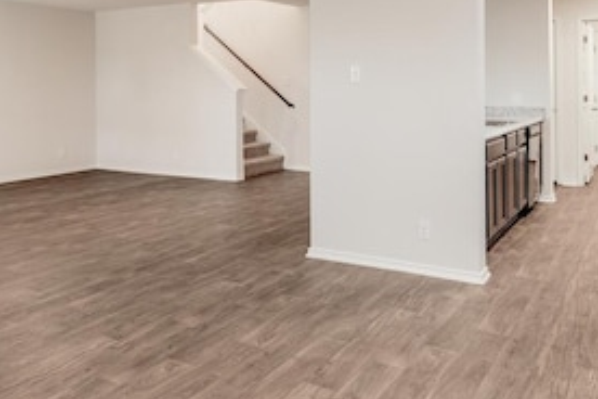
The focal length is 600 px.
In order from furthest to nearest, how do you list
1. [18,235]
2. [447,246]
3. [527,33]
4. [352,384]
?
[527,33] → [18,235] → [447,246] → [352,384]

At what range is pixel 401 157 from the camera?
14.2ft

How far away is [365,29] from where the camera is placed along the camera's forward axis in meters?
4.30

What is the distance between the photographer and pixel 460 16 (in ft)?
12.9

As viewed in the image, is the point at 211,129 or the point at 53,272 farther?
the point at 211,129

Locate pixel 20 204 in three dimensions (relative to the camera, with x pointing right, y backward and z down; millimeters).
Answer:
(-3163, -6974, 7)

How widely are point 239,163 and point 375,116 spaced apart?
4313 mm

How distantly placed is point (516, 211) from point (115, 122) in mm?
6389

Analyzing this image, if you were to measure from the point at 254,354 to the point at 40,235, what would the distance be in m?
3.23

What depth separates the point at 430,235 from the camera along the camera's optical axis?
432cm

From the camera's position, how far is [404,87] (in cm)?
423

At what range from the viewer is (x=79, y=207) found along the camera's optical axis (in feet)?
22.4

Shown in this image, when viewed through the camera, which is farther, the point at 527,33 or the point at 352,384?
the point at 527,33

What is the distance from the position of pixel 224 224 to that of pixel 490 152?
2.64m

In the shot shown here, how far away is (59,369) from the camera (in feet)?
9.95

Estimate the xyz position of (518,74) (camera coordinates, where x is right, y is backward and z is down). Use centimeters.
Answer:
(258, -684, -149)

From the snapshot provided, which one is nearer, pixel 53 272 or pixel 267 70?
pixel 53 272

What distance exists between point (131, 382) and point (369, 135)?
2.38 metres

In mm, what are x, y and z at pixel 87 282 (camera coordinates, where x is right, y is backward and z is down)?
(-1435, -4259, 528)

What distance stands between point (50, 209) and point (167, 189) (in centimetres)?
157

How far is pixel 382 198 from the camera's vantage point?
4.46 metres

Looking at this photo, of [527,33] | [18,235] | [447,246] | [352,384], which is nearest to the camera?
[352,384]

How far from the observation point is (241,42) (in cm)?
976
